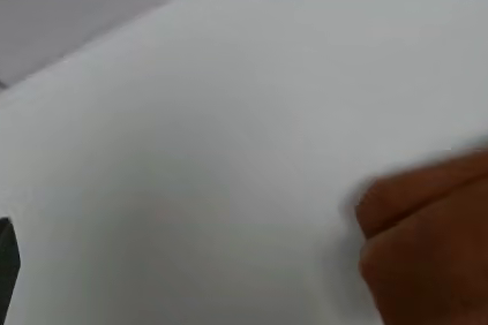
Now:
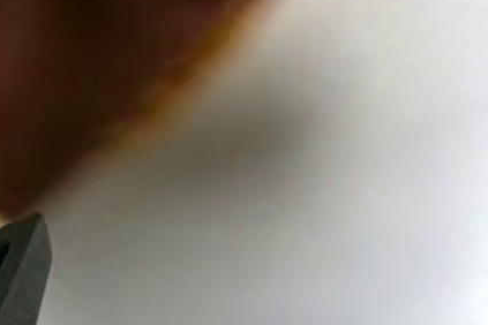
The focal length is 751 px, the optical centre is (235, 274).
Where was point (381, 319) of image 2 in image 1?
out of view
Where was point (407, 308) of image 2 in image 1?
out of view
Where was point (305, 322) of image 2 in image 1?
out of view
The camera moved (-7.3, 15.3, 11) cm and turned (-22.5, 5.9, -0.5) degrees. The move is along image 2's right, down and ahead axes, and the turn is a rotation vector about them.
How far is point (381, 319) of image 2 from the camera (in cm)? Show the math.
Same point in image 1: out of view, so can't triangulate
Depth ≈ 27.4 cm
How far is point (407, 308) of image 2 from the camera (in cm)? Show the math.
Same point in image 1: out of view, so can't triangulate
Depth ≈ 27.1 cm
